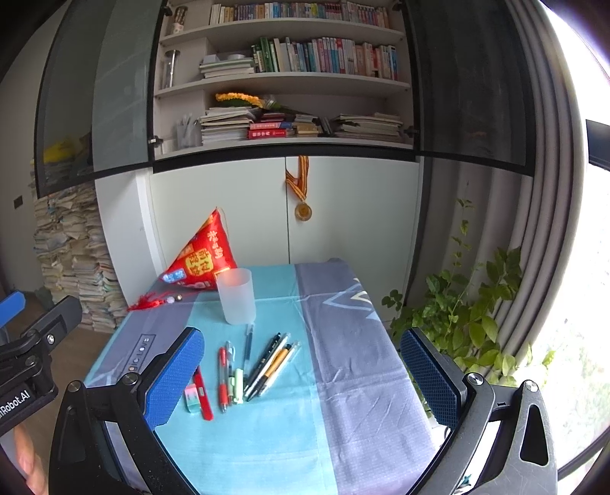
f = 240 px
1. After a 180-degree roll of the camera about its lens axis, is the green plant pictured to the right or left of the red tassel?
left
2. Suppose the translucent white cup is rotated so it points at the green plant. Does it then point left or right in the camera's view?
right
